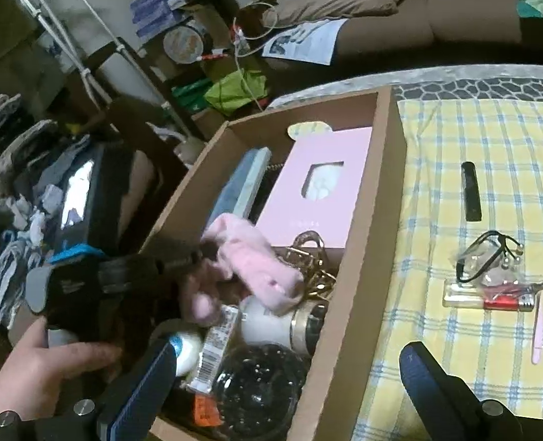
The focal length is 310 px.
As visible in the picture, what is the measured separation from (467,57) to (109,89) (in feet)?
5.33

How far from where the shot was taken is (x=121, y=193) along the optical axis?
194 mm

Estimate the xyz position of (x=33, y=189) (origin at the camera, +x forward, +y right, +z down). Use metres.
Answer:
(0.775, -0.743, -0.121)

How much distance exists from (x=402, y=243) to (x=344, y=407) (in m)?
0.16

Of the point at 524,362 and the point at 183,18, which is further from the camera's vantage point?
the point at 183,18

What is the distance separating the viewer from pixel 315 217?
0.28 m

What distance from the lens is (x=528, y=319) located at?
0.563 ft

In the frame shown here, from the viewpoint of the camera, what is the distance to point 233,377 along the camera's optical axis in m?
0.20

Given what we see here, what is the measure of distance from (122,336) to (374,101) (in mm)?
324

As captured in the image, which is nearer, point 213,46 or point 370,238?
point 370,238

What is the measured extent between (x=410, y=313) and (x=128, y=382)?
0.21 meters

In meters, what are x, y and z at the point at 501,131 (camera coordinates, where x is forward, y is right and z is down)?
(0.299, 0.279, -0.119)

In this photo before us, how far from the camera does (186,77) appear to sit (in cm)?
160.0

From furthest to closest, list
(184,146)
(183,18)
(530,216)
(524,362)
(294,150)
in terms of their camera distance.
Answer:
(183,18), (184,146), (294,150), (530,216), (524,362)

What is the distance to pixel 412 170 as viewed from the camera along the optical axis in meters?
0.32

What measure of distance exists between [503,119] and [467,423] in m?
0.40

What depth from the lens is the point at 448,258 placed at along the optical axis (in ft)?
0.79

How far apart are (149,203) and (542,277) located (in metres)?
0.94

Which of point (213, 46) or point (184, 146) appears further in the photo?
point (213, 46)

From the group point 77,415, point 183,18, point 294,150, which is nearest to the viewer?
point 77,415

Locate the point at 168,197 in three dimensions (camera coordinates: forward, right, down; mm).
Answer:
(963, -326, -78)

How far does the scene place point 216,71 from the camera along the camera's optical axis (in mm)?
1316

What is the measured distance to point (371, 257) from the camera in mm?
195
